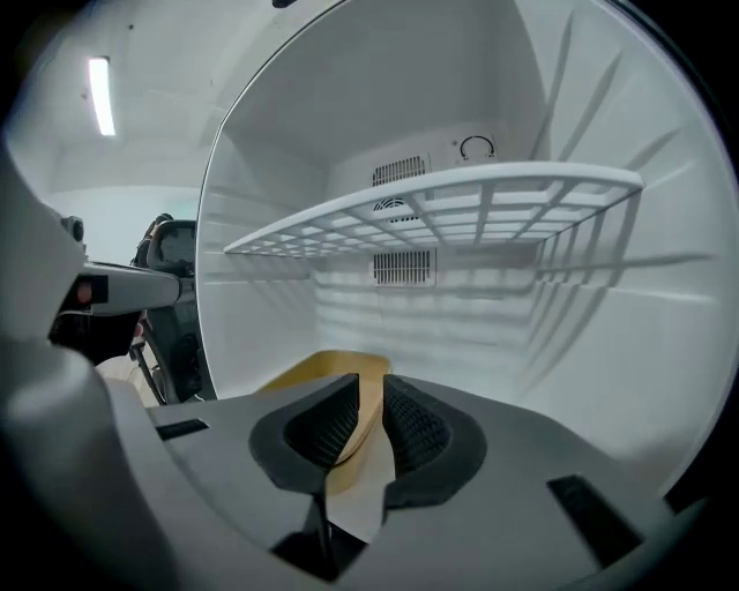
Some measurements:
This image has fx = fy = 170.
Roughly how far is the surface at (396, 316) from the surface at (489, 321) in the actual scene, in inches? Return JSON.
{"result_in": 5.0}
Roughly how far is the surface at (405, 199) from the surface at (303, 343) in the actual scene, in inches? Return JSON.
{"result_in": 12.5}
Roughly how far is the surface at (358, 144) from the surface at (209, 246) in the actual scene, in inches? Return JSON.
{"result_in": 10.9}
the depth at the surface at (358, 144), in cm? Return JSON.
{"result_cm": 24.3}
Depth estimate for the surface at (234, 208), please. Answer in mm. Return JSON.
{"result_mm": 197}
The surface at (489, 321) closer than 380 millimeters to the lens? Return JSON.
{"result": true}
